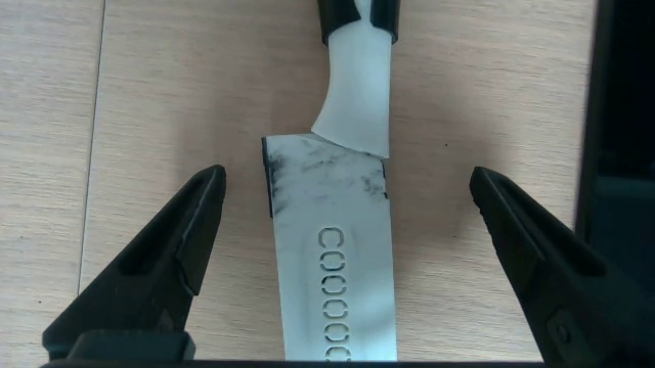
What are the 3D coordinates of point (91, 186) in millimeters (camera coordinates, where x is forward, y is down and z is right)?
(141, 1, -98)

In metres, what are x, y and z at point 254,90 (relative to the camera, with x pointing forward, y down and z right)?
(0.144, -0.040, -0.030)

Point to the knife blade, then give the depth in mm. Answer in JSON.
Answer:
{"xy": [333, 245], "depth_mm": 126}

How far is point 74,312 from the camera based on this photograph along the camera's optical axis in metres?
0.07

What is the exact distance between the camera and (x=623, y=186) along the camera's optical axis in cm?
14.3

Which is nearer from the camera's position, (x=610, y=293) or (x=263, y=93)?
(x=610, y=293)

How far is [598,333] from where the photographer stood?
67 mm

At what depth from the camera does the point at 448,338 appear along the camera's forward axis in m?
0.14

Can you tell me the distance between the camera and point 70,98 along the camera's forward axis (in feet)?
0.47

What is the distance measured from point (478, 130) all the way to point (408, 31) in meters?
0.05

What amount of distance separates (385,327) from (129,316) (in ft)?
0.31

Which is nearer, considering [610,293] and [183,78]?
[610,293]

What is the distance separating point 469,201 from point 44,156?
0.596ft

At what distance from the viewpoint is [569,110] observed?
5.70 inches

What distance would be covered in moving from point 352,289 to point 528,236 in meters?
0.06

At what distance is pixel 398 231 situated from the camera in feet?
0.47

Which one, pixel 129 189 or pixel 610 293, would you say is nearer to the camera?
pixel 610 293

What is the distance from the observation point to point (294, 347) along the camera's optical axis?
0.13 m
